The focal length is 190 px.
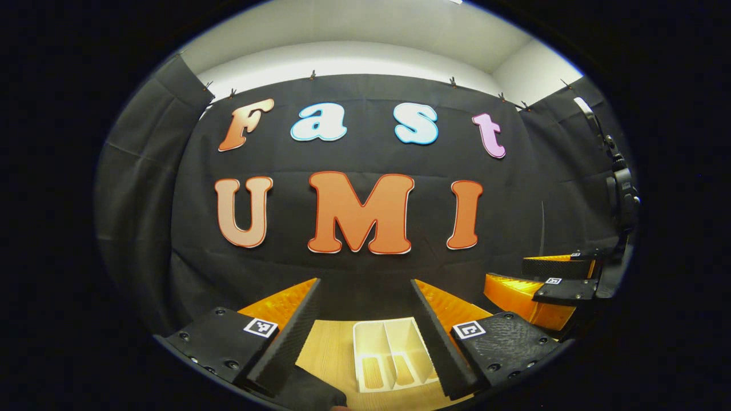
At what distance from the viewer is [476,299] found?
677 mm

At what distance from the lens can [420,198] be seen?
66.0cm

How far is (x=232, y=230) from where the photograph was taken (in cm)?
62.8

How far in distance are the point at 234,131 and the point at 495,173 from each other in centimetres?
125.6

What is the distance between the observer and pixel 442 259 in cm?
68.0

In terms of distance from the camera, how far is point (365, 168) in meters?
0.65

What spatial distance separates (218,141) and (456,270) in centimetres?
133.4

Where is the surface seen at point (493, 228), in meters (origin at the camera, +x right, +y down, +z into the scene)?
(0.570, 0.093, 0.656)

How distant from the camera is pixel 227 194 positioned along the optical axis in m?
0.63

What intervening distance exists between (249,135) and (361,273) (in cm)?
84.6

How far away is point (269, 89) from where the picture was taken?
665 mm

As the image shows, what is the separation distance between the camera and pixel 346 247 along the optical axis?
65.9 cm

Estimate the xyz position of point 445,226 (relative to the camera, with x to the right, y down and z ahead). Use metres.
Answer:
(0.322, 0.076, 0.673)

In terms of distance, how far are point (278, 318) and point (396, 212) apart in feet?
1.97
